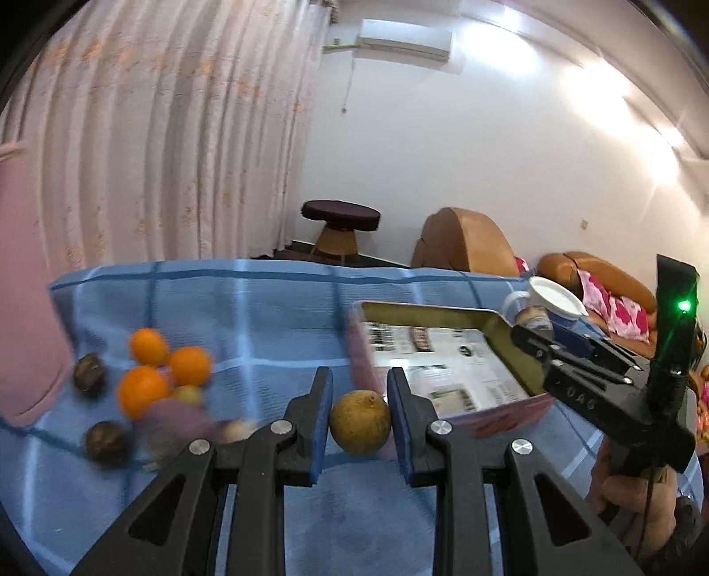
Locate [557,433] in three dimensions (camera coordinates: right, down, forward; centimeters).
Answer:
(21.3, 13.6, 20.6)

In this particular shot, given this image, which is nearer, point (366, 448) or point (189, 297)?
point (366, 448)

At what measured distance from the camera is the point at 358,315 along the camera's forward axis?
255 millimetres

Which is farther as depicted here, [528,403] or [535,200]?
[535,200]

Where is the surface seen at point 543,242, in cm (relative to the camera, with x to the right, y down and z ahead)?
(185.3, -62.4, 220.1)

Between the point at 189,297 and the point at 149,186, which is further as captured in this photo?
the point at 149,186

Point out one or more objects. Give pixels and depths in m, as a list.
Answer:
- white wall (510,177): 2.001 m

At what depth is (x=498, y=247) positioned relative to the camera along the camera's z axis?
3.887 ft

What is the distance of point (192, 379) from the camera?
0.616 ft

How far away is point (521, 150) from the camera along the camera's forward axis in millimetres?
1846

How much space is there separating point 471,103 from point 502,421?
2.59m

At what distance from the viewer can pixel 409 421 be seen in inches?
3.22

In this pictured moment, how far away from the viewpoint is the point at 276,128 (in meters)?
1.64

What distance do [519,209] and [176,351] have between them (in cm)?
272.2

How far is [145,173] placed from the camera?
0.76 m

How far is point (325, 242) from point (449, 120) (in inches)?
61.32

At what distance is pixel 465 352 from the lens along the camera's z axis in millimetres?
314

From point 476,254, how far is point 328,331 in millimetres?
1070
